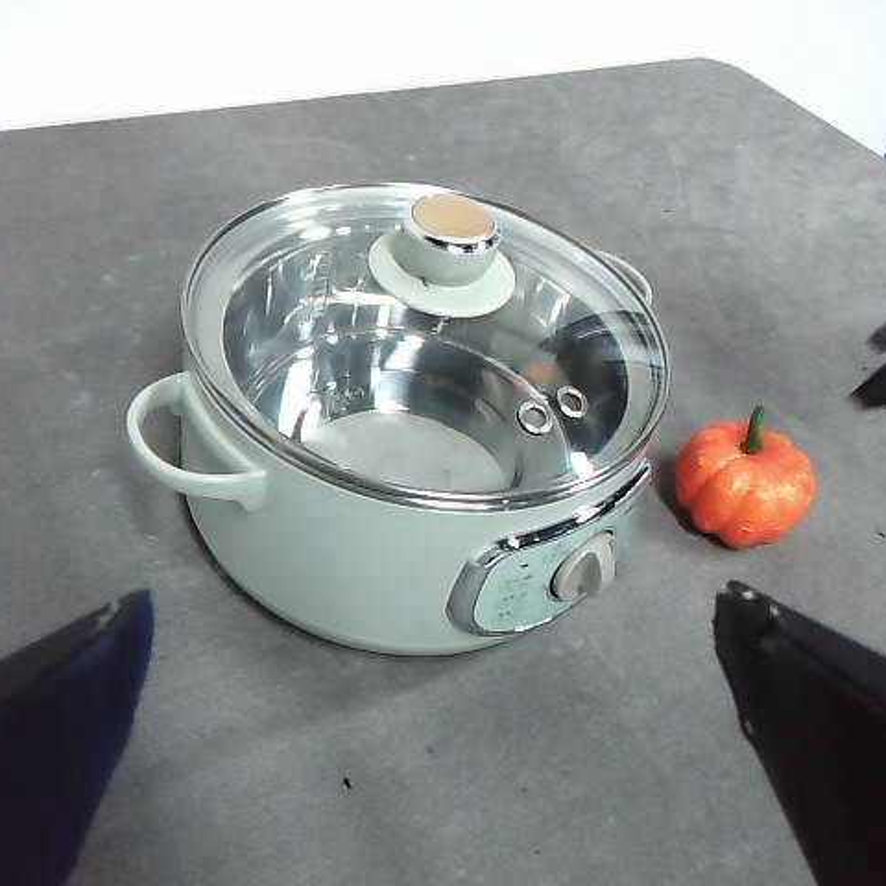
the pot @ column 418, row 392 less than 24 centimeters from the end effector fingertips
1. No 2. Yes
1.

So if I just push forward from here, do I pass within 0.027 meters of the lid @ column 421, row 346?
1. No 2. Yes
1.

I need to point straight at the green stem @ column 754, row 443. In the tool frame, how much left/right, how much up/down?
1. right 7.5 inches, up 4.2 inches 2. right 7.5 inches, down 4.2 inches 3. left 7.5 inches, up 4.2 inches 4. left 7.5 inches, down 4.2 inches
2.

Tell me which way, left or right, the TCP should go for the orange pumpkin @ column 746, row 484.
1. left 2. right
2.

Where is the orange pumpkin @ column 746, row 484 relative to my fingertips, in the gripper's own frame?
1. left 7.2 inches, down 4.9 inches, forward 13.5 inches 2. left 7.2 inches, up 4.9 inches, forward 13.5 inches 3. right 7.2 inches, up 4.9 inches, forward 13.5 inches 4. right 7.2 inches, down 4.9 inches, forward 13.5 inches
4.

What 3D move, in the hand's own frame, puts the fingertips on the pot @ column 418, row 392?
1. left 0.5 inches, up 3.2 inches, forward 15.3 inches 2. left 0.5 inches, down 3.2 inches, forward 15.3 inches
2.

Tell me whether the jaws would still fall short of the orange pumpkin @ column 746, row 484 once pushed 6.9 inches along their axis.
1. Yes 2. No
1.

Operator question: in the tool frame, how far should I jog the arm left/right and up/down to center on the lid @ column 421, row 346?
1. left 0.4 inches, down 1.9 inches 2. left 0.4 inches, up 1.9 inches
1.

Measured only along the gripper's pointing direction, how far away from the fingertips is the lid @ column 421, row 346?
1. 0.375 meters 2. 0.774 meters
1.

